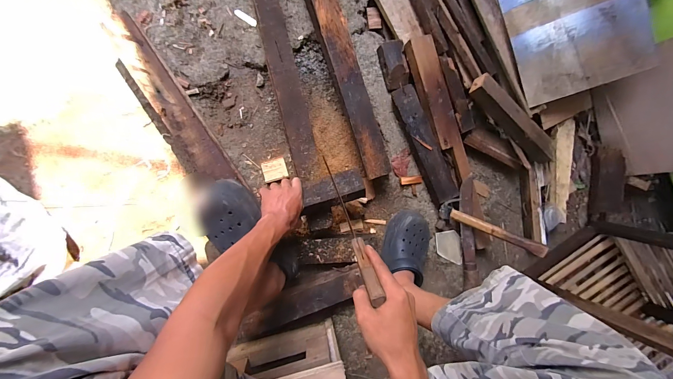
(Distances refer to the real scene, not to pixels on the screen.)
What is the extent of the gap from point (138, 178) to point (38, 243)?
9.52 inches

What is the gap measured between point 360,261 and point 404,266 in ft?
1.02

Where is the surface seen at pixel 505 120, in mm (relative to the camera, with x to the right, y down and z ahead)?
(418, -170, 719)

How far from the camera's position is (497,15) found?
73.5 cm

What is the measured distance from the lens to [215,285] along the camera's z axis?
0.34m

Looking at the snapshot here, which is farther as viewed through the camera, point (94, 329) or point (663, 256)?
point (663, 256)

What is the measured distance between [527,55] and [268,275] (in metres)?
0.80

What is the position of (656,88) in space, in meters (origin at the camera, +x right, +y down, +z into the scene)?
(0.802, -0.253, 0.726)

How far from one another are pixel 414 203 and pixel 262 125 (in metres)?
0.46

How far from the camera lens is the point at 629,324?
1.816ft

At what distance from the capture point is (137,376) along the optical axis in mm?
257

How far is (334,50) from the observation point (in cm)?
67.3

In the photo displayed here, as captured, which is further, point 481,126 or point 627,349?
point 481,126

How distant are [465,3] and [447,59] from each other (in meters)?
0.17

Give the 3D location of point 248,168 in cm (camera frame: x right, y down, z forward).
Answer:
(-22.7, -5.4, 75.1)

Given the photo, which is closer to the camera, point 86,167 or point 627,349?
point 627,349

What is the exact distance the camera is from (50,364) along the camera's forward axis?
0.732 feet

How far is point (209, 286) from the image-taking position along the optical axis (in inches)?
13.18

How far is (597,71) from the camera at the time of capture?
0.71 meters

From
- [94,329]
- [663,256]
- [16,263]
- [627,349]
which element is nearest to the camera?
[94,329]

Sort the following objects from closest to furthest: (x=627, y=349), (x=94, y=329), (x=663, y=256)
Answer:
(x=94, y=329) < (x=627, y=349) < (x=663, y=256)

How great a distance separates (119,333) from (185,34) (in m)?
0.71

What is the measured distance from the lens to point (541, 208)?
2.577 feet
